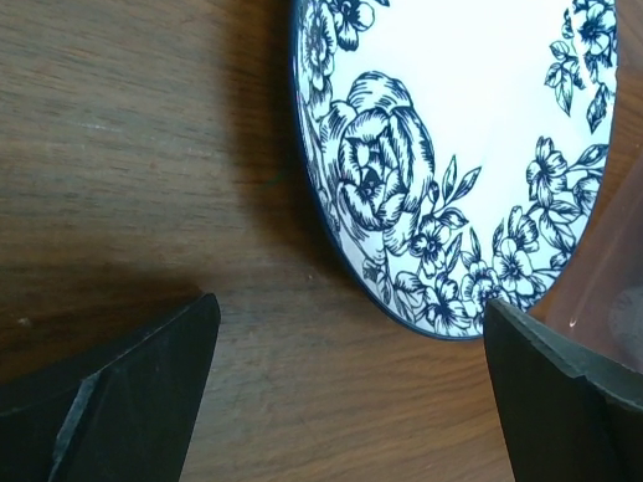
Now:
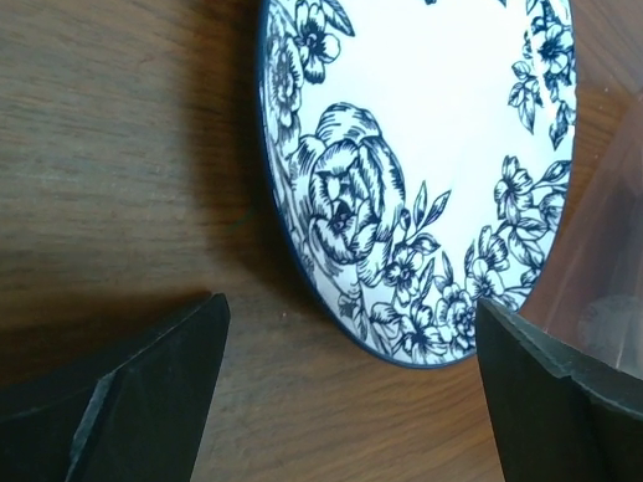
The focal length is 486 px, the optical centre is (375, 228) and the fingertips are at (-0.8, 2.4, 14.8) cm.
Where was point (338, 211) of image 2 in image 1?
[367, 178]
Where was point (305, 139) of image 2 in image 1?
[337, 105]
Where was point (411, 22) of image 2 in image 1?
out of view
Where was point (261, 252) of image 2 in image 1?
[290, 214]
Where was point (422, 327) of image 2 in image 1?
[447, 300]
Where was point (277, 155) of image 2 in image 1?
[308, 117]
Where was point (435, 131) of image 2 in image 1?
[467, 106]
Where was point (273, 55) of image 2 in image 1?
[307, 17]
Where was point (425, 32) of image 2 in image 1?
[460, 7]
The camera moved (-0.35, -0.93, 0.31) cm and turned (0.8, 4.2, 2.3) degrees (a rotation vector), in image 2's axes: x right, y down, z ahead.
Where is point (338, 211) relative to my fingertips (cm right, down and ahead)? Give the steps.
Same point in image 1: (367, 178)
Lens distortion: small
Without the rotation = (367, 178) rotated by (-0.8, -4.2, -2.3) degrees = (329, 186)
Parallax in y = 186 - 211 = -25 px
Pixels from centre = 186 - 228 = -42 px
Depth = (focal length * move down - pixels from centre * move ahead) / parallax = (486 * (-0.93) - (-42) * 0.31) / (-25) = (-451.98 - (-13.02)) / (-25) = -438.96 / (-25) = 17.6 cm
Right of the camera = (x - centre x) * depth / focal length = (338 - 375) * 17.6 / 486 = -1.3 cm
Down from the camera = (y - centre y) * depth / focal length = (211 - 228) * 17.6 / 486 = -0.6 cm
Offset = (right, down, depth) - fingertips = (-1.3, -0.6, 17.6) - (-0.8, 2.4, 14.8) = (-0.5, -3.0, 2.8) cm
Between the fingers? no
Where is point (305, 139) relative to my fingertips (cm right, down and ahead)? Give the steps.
Same point in image 1: (337, 105)
Lens distortion: small
Without the rotation = (337, 105) rotated by (-0.8, -4.2, -2.3) degrees = (296, 113)
Parallax in y = 113 - 139 = -26 px
Pixels from centre = 113 - 228 = -115 px
Depth = (focal length * move down - pixels from centre * move ahead) / parallax = (486 * (-0.93) - (-115) * 0.31) / (-26) = (-451.98 - (-35.65)) / (-26) = -416.33 / (-26) = 16.0 cm
Right of the camera = (x - centre x) * depth / focal length = (305 - 375) * 16.0 / 486 = -2.3 cm
Down from the camera = (y - centre y) * depth / focal length = (139 - 228) * 16.0 / 486 = -2.9 cm
Offset = (right, down, depth) - fingertips = (-2.3, -2.9, 16.0) - (-0.8, 2.4, 14.8) = (-1.5, -5.3, 1.2) cm
Between the fingers? no
